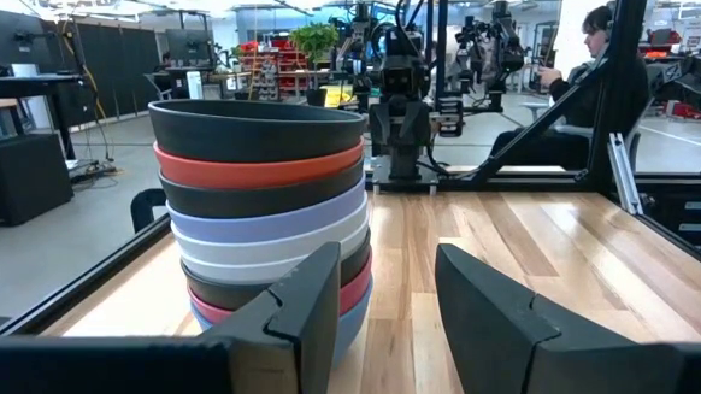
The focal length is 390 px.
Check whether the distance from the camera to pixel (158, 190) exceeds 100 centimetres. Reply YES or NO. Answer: NO
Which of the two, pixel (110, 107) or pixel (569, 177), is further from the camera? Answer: pixel (110, 107)
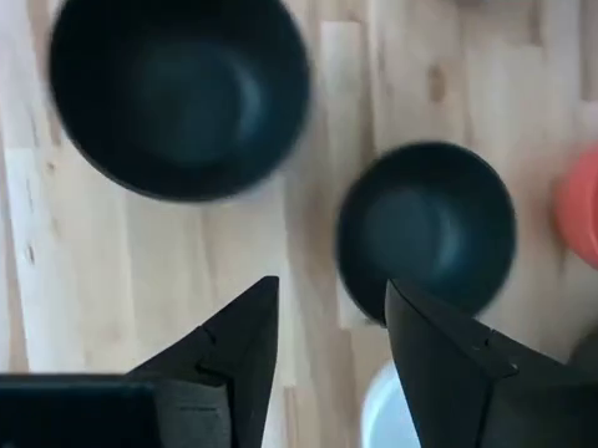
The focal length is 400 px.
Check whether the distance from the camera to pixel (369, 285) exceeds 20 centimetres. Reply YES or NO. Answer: YES
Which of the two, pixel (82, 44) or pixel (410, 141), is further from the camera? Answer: pixel (410, 141)
